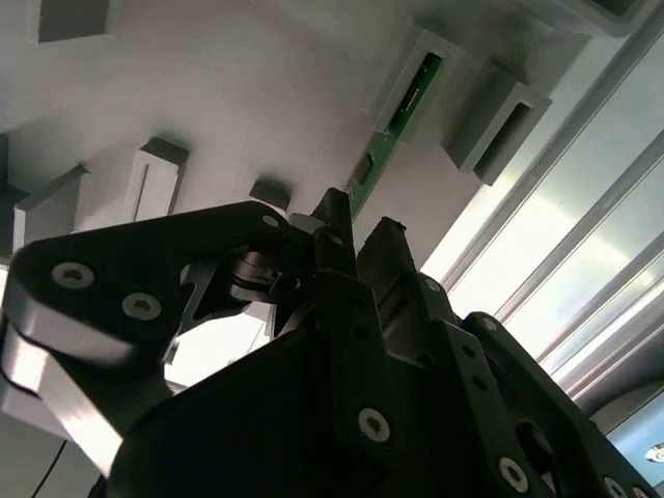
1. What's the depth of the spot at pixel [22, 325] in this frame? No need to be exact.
Looks like 3 inches.
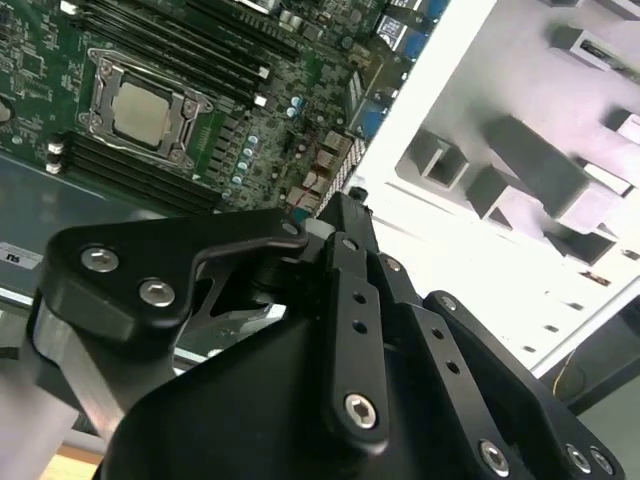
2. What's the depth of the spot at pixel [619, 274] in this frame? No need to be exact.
Looks like 17 inches.
